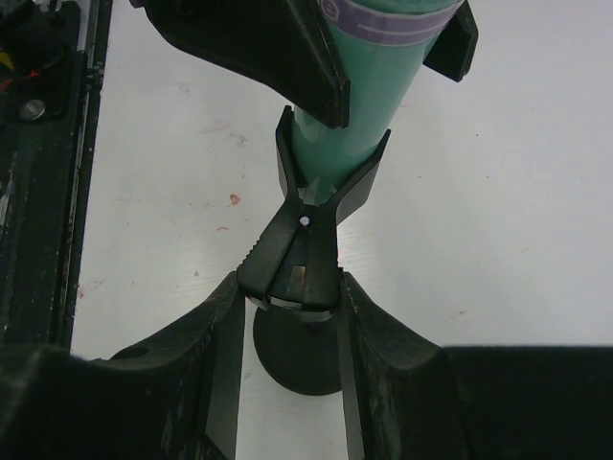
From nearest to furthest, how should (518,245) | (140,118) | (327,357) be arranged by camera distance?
1. (327,357)
2. (518,245)
3. (140,118)

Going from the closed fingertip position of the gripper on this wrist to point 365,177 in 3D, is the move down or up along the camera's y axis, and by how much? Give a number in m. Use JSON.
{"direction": "up", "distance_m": 0.040}

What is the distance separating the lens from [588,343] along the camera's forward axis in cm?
32.5

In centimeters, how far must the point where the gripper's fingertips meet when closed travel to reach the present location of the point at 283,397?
20.9

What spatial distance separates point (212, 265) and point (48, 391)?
336 millimetres

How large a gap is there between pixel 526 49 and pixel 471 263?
0.970 feet

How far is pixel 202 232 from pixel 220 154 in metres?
0.09

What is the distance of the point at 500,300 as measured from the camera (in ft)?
1.12

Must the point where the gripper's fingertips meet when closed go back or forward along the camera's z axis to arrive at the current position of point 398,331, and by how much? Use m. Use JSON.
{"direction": "back", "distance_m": 0.061}

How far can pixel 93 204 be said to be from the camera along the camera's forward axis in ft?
1.30

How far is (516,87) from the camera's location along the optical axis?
43.6 centimetres

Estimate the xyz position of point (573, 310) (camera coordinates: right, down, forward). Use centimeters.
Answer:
(23.9, 7.1, 33.7)

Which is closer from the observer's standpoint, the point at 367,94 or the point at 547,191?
the point at 367,94

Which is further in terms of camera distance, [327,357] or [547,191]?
[547,191]

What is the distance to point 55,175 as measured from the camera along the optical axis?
0.41 meters

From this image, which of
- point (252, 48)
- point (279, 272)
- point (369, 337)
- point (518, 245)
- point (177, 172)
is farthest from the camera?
point (177, 172)

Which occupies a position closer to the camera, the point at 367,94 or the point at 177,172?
the point at 367,94

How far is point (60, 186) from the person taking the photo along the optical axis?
0.41 meters

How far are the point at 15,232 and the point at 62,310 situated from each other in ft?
0.35

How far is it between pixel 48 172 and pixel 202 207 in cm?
18.7

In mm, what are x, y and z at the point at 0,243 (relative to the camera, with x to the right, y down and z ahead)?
(-318, 12, 383)

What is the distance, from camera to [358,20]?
8.0cm

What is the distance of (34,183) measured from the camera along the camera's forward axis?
41.1 centimetres

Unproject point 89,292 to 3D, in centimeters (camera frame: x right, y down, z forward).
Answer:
(-21.3, 5.9, 36.1)

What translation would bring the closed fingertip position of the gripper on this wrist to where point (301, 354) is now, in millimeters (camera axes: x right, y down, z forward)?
(-1, 85, 173)

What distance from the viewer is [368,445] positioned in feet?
0.24

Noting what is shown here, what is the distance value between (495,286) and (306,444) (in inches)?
8.63
